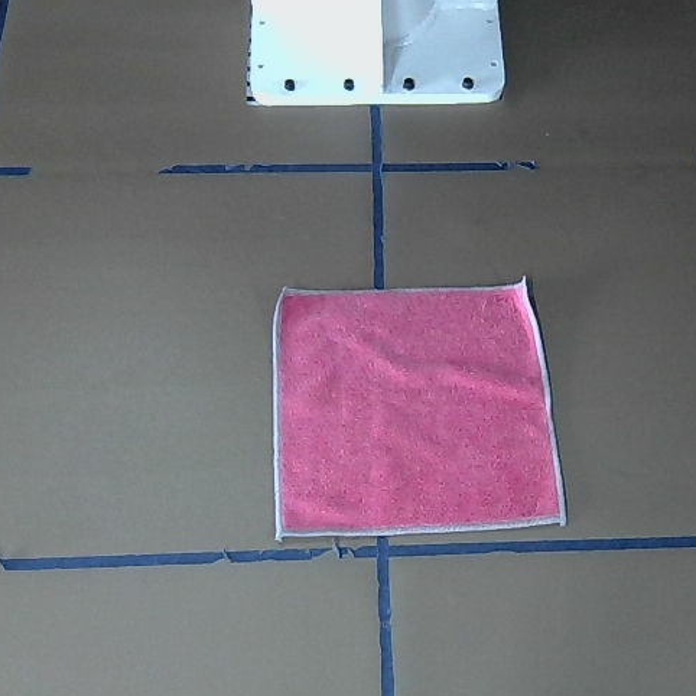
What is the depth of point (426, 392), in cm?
88.9
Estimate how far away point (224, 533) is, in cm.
83.6
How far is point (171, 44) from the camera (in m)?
1.050
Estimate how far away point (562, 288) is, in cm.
94.9
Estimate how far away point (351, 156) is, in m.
1.000
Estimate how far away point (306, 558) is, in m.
0.824
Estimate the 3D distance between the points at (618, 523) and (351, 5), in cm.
58.4
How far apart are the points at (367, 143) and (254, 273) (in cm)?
18.8
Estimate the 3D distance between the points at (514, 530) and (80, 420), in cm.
39.1
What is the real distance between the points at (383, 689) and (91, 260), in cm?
48.4
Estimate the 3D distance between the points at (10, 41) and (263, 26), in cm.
26.3
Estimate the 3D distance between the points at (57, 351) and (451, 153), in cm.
42.5
